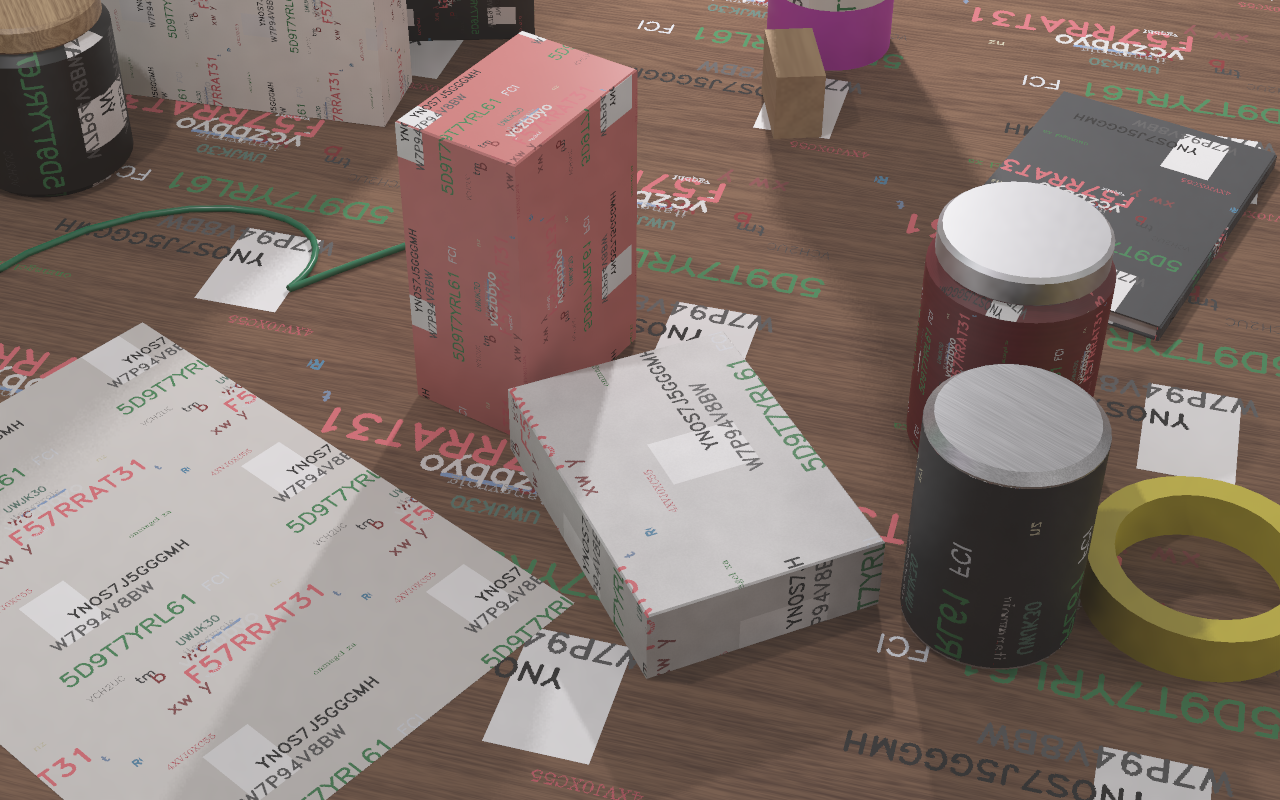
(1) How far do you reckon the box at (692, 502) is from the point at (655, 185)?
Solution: About 0.302 m apart.
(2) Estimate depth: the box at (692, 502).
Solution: Roughly 0.857 m.
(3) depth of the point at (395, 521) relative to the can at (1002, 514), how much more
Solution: Around 0.127 m deeper.
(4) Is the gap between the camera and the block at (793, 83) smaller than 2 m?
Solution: yes
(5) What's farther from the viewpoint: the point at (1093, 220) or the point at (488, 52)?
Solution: Probably the point at (488, 52).
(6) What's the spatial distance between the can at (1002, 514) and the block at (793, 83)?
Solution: Roughly 0.418 m.
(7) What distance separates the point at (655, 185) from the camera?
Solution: Roughly 1.110 m from the viewpoint.
